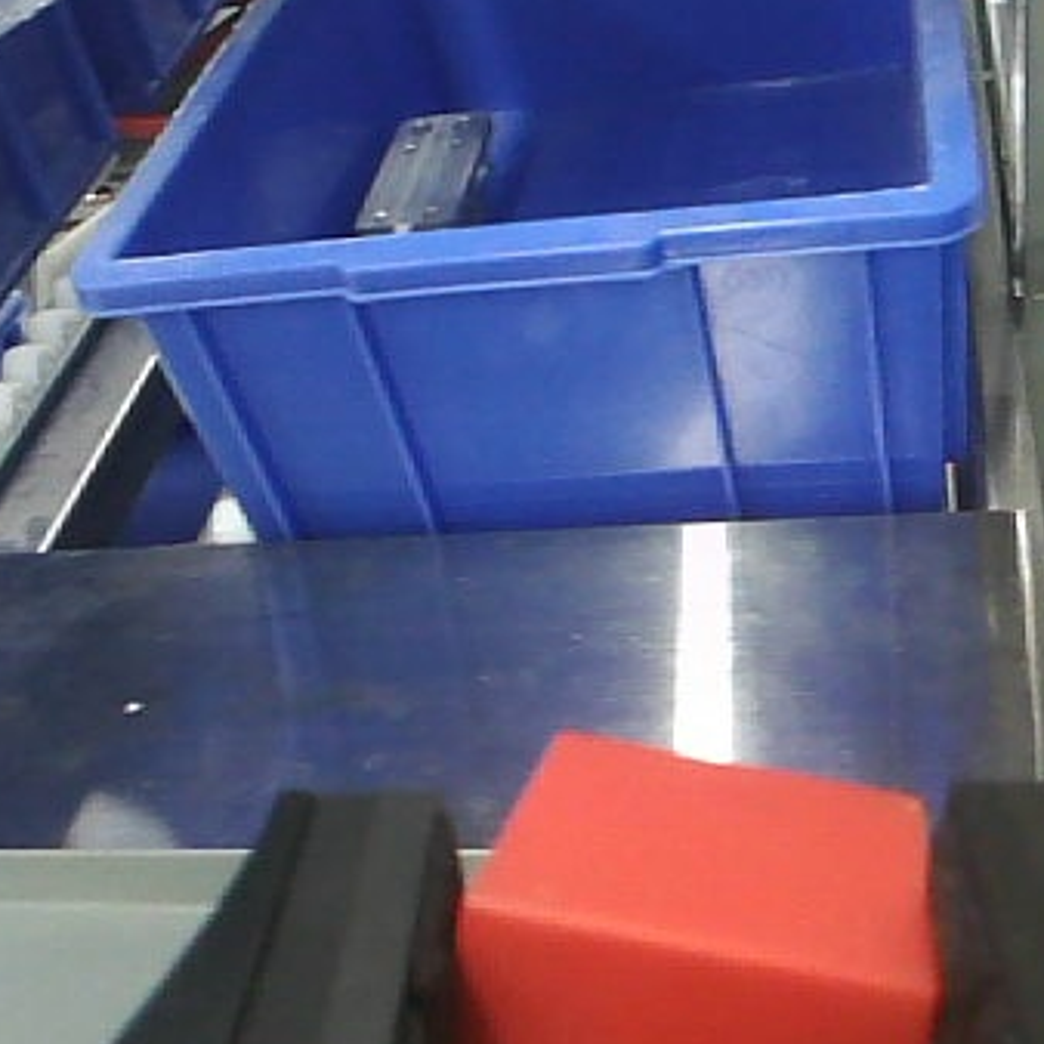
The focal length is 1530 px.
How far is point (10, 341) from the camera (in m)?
0.912
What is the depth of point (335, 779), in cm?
52.9
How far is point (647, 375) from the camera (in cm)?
59.9
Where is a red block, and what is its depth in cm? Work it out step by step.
Pixel: (693, 974)
Endpoints: (465, 999), (934, 1030)
Size in the image = √((934 − 465)² + (1030 − 999)²) = 470 px
Real size ≈ 3.1 cm
Distance from the camera = focal length × real size ÷ size in the image = 1530 × 3.1 ÷ 470 = 10.1 cm
